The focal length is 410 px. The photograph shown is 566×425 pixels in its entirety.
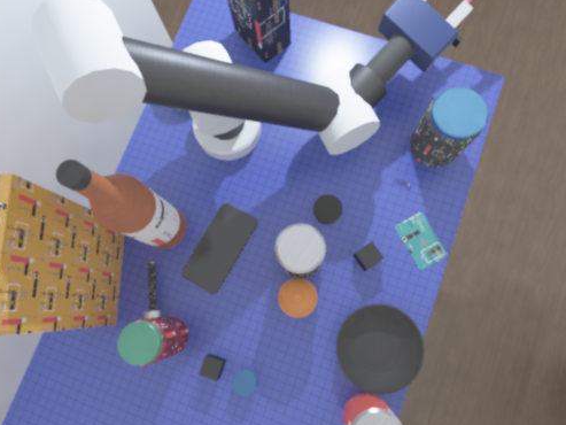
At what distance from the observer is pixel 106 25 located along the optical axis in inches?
17.63

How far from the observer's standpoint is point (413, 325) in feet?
2.101

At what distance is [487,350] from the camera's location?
1356mm

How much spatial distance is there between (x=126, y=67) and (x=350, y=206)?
0.421 metres

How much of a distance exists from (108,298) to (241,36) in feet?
1.745

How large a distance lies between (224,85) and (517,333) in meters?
1.330

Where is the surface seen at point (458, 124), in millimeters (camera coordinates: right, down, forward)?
(255, -127, 606)

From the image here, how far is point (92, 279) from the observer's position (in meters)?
0.616

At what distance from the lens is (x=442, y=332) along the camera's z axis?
1377 mm

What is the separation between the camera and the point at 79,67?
0.416 m

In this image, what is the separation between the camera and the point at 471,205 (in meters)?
1.471

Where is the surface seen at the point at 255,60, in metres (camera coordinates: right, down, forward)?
(-0.051, -0.285, 0.792)

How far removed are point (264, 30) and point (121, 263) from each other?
46.6 cm

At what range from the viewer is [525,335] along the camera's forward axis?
1361 millimetres

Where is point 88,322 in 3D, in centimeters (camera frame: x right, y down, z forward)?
(-28.9, 16.4, 60.4)

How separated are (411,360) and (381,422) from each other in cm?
13.5

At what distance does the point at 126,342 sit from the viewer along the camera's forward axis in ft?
1.791
